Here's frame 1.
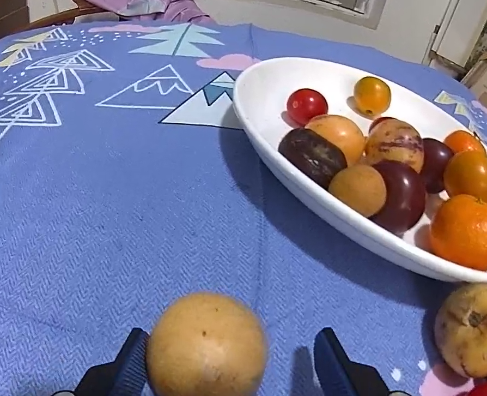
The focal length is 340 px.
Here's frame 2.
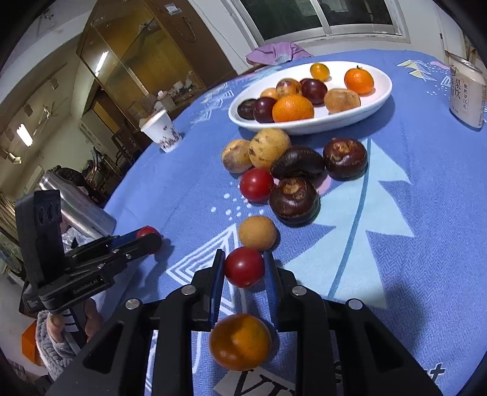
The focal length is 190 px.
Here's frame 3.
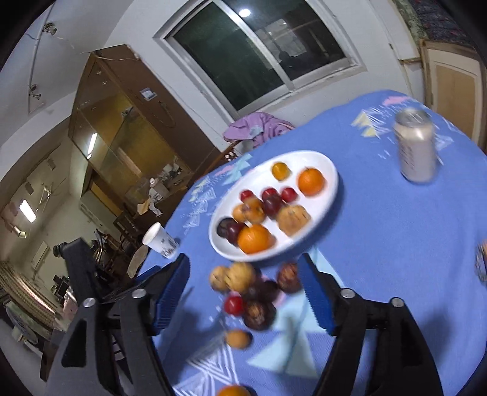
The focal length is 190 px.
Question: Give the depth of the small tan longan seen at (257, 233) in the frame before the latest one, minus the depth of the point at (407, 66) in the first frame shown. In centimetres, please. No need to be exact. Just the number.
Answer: -40

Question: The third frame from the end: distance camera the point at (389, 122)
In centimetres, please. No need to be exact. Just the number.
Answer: 20

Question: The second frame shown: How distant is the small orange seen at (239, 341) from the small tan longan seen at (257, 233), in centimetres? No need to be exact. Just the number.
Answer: 7

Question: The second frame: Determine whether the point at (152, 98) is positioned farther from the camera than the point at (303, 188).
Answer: yes

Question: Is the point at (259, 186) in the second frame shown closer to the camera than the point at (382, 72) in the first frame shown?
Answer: yes

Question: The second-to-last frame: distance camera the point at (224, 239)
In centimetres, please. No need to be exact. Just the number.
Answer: 17

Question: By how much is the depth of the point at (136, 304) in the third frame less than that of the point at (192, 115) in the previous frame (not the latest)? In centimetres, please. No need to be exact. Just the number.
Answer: 43

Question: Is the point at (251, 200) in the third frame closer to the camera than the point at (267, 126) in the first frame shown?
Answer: no

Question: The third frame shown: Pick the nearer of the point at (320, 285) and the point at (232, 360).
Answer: point at (320, 285)

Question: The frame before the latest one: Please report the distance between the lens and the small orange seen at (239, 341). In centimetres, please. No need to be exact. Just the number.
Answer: 8

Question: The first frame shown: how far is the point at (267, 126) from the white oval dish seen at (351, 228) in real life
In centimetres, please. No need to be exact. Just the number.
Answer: 11

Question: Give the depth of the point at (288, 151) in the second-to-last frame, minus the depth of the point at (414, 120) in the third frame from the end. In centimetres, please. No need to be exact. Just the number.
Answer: -17

